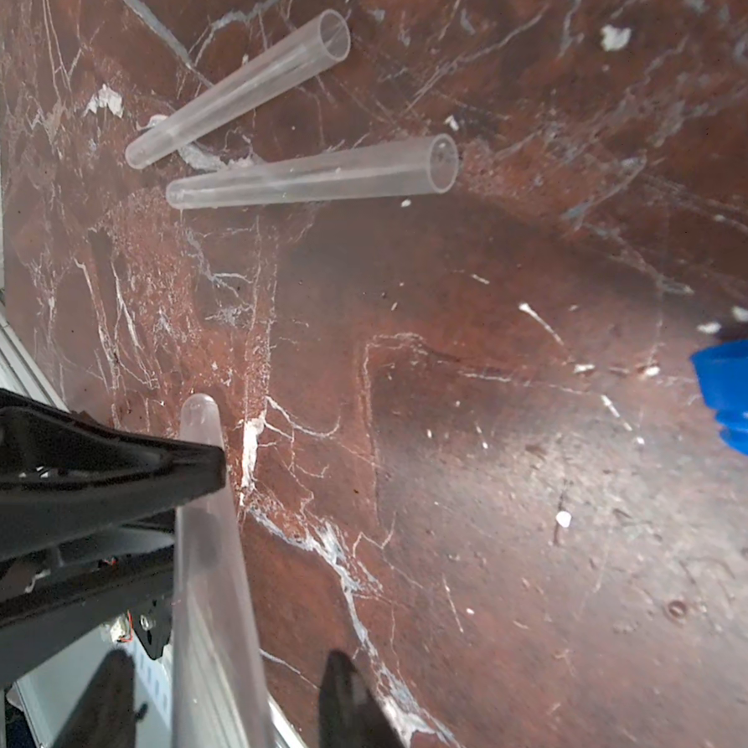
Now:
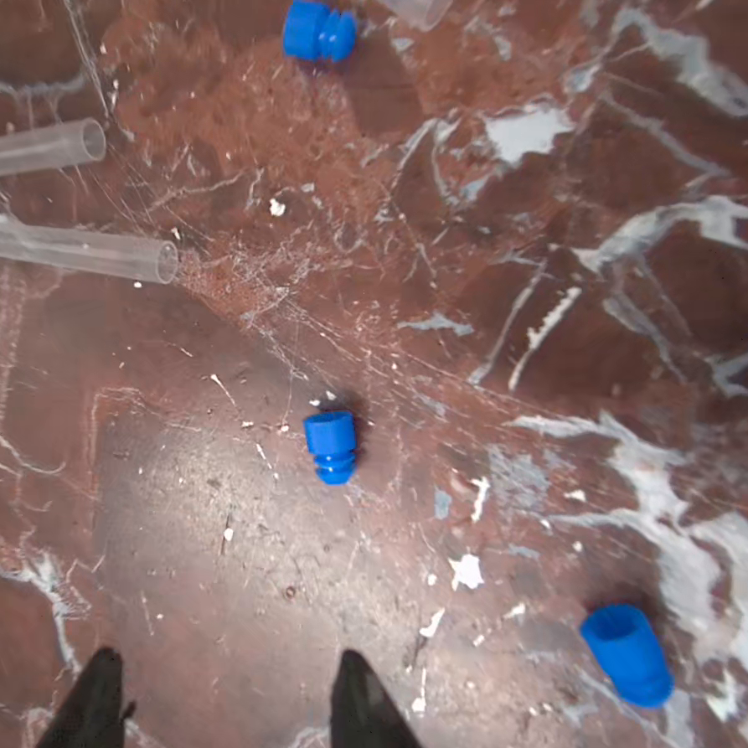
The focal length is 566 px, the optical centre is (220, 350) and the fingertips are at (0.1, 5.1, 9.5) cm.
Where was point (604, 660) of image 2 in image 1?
out of view
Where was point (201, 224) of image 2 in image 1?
[488, 99]
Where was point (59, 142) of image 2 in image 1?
[295, 54]
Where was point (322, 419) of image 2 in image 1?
[729, 352]
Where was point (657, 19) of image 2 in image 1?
out of view
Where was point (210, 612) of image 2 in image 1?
[542, 617]
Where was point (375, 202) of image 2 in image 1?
out of view
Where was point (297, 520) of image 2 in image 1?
[684, 506]
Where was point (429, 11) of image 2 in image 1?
out of view
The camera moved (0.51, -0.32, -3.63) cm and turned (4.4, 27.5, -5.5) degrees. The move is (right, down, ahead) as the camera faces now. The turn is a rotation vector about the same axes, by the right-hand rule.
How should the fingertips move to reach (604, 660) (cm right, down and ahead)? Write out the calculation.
Match in image 1: out of view, so can't triangulate
Estimated depth ≈ 15.1 cm
Right of the camera ≈ 10.3 cm
Down from the camera ≈ 7.7 cm
From the fingertips = (right, down, depth) − fingertips = (10.3, 7.7, 15.1) − (0.1, 5.1, 9.5) = (10.2, 2.6, 5.6) cm
Between the fingers? no
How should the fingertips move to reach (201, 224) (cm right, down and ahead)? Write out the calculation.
Match in image 1: (488, 99)
Lens distortion: small, but non-square pixels can throw off triangulation
Estimated depth ≈ 21.4 cm
Right of the camera ≈ -0.7 cm
Down from the camera ≈ -4.5 cm
From the fingertips = (right, down, depth) − fingertips = (-0.7, -4.5, 21.4) − (0.1, 5.1, 9.5) = (-0.8, -9.6, 11.9) cm
Between the fingers? no
